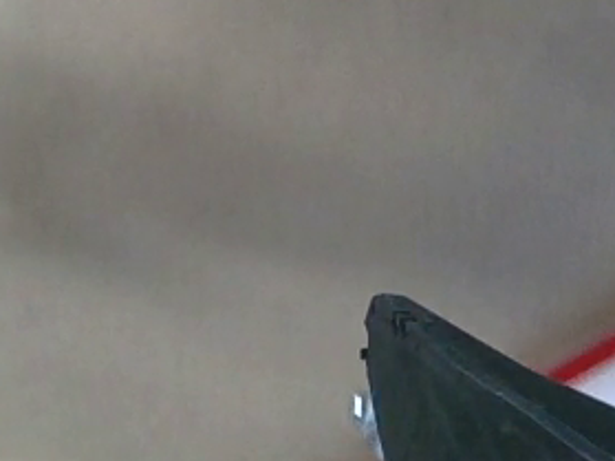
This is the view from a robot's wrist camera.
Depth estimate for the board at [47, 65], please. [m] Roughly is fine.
0.18 metres.
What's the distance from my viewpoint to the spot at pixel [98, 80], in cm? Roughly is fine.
19 centimetres.
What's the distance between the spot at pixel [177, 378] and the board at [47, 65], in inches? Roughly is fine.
3 inches.
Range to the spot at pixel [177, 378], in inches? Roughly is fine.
9 inches.
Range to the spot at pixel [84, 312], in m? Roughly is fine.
0.21 metres.
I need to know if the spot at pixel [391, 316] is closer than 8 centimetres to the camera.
No.
